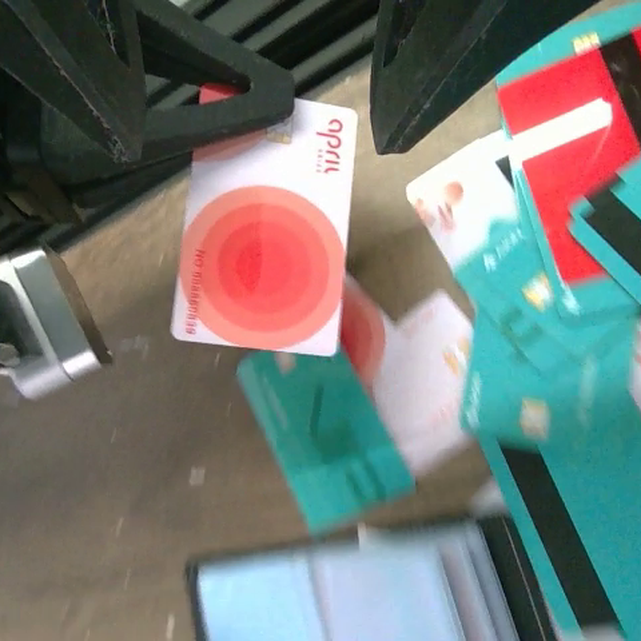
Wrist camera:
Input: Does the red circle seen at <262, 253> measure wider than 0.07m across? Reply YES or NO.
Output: NO
